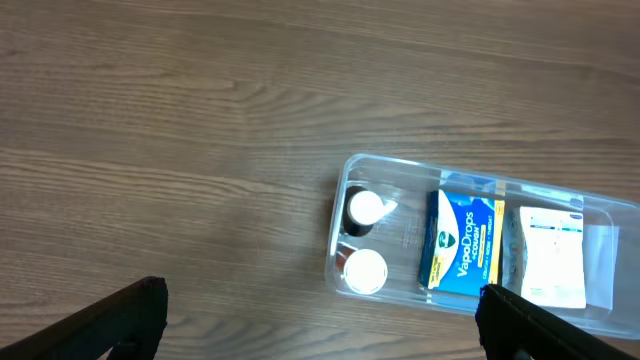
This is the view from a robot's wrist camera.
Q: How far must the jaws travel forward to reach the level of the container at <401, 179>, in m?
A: about 0.258 m
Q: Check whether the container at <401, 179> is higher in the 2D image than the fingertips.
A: yes
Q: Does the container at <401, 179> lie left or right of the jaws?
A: right
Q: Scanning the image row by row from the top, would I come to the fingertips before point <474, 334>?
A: yes
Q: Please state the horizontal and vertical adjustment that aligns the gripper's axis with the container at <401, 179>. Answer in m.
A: right 0.091 m and down 0.087 m
